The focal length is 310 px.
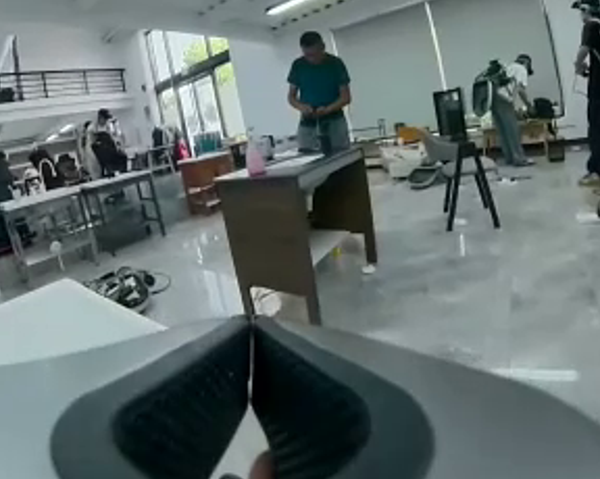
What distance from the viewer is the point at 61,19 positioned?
221.0 centimetres

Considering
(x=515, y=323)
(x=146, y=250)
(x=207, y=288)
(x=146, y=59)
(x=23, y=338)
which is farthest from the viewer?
(x=146, y=59)

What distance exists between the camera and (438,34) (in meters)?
4.224

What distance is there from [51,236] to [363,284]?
3197mm

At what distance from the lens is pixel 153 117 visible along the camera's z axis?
17.408 feet

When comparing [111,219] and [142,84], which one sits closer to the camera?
[111,219]

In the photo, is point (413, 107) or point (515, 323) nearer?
point (515, 323)

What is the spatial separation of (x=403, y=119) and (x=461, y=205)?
115.89 inches

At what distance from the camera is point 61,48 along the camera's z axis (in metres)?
4.275

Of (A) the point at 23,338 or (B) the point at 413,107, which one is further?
(B) the point at 413,107

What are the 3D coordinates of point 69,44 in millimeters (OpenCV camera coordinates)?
(-4476, -3630, 4312)

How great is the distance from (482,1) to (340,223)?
4604 millimetres

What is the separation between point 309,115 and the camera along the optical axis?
2451 millimetres

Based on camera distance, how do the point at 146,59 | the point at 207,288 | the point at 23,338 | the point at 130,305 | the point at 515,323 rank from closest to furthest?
the point at 23,338 < the point at 515,323 < the point at 130,305 < the point at 207,288 < the point at 146,59

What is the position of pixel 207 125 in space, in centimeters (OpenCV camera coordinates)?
(-168.5, -204.7, 529.3)

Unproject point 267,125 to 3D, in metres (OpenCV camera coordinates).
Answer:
(-0.587, -2.138, 5.655)

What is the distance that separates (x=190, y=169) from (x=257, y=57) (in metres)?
3.061

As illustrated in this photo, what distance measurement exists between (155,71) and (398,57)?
458.4 centimetres

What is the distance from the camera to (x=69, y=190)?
2.482m

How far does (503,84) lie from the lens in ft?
10.589

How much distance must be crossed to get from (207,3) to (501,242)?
4.424m

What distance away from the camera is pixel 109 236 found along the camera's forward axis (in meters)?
3.218

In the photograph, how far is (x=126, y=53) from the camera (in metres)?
4.837
